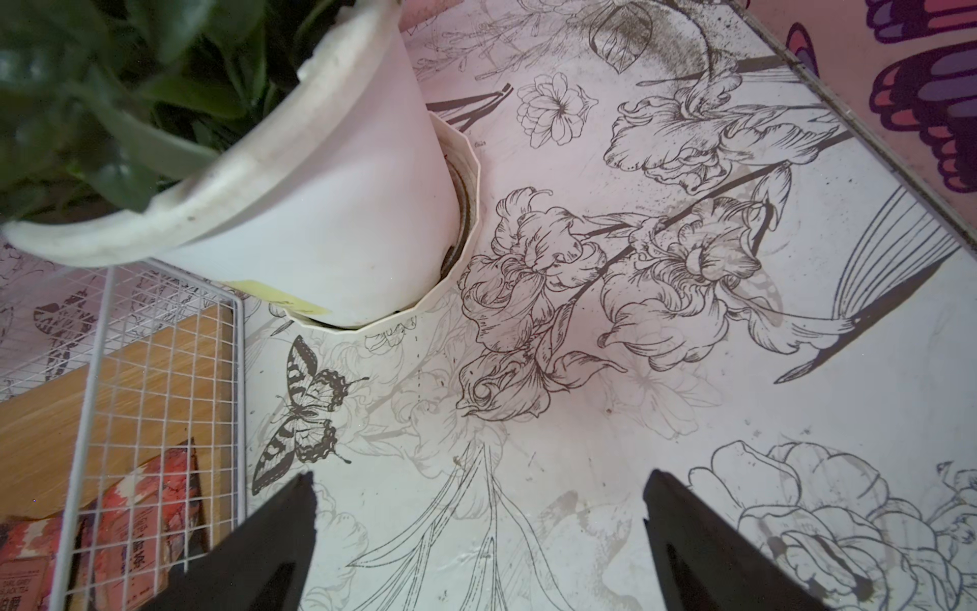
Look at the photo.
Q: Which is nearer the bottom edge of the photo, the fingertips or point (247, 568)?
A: point (247, 568)
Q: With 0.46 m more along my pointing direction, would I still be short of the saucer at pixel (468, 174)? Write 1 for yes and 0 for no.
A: 0
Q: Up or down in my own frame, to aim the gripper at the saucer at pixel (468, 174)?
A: up
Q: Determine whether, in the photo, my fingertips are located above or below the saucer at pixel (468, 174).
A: below
